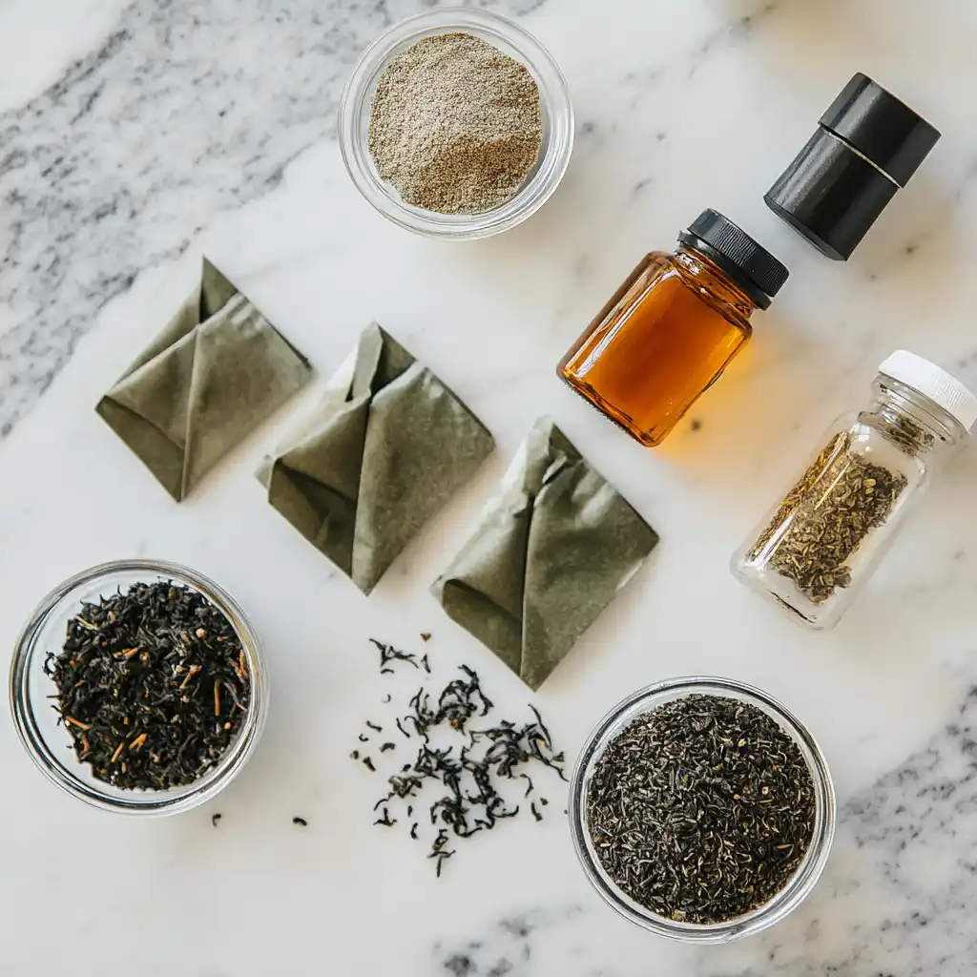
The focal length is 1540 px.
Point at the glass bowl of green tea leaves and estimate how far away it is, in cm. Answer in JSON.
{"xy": [701, 810], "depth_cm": 45.6}
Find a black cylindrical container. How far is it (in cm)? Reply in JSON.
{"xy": [852, 167], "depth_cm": 45.8}
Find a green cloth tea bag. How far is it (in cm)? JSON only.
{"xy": [543, 557], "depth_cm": 49.3}
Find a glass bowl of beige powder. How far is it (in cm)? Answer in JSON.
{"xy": [455, 123], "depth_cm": 47.3}
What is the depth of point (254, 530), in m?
0.503
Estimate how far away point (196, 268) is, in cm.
50.1
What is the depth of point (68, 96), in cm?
50.2
